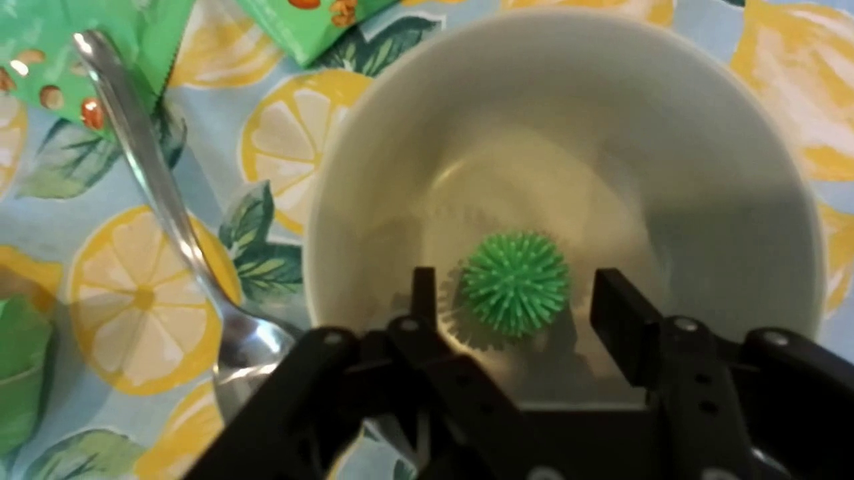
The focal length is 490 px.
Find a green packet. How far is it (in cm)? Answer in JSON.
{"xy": [43, 74], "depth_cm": 21.5}
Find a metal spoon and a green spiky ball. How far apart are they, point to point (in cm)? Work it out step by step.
Metal spoon: pixel (256, 344), depth: about 18.9 cm
Green spiky ball: pixel (514, 271), depth: about 17.5 cm
Difference across the image: about 10.1 cm
Depth difference = 18.9 - 17.5 = 1.4 cm
Distance = sqrt(difference across the image^2 + depth difference^2) = sqrt(10.1^2 + 1.4^2) = 10.2 cm
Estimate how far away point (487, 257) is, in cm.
18.0
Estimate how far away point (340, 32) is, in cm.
21.0
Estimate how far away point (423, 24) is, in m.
0.217
